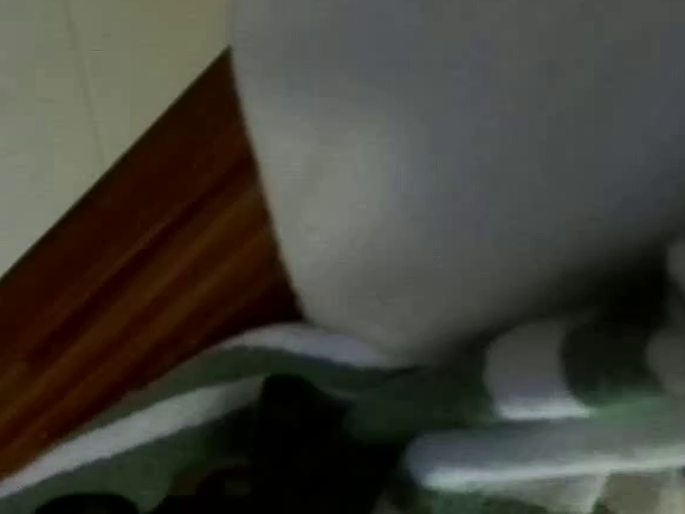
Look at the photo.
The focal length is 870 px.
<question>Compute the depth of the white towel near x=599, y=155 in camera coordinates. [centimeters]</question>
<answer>10.2 cm.</answer>
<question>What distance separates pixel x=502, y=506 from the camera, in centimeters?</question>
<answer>That's 13.4 cm.</answer>
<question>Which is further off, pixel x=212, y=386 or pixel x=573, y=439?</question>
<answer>Pixel x=212, y=386 is deeper.</answer>
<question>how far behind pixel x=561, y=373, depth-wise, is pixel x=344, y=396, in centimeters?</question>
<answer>Estimated 2.9 cm.</answer>
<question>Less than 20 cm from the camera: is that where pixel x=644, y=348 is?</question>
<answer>yes</answer>
